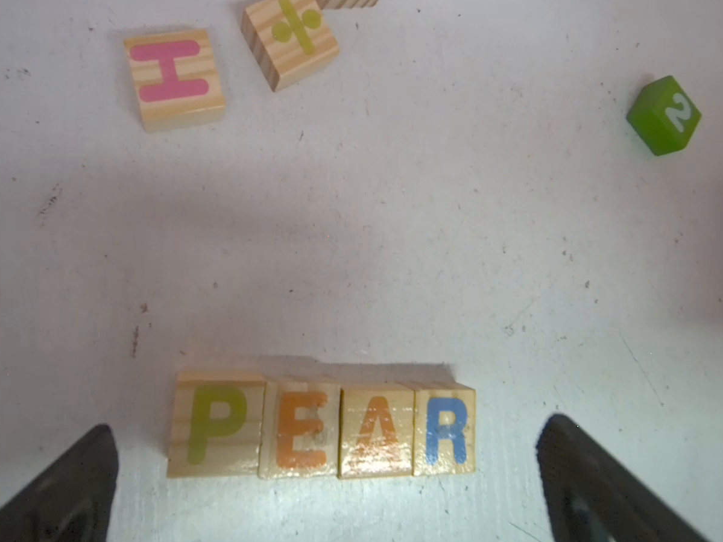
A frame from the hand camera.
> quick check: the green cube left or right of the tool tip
Right.
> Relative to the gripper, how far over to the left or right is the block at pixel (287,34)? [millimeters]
9 mm left.
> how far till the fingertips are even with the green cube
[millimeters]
160 mm.
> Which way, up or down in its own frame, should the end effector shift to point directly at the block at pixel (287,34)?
Up.
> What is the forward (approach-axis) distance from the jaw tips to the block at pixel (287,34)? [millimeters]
112 mm.
